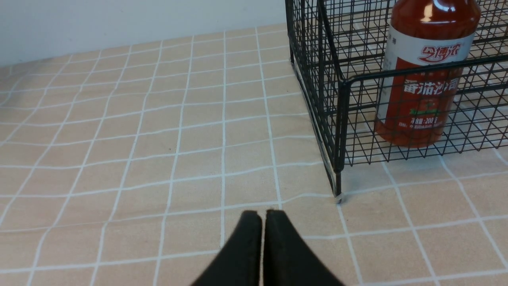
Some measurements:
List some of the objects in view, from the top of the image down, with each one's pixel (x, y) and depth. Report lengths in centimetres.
1. black wire basket: [347, 33]; 50.0 cm
2. red sauce bottle: [412, 112]; 25.1 cm

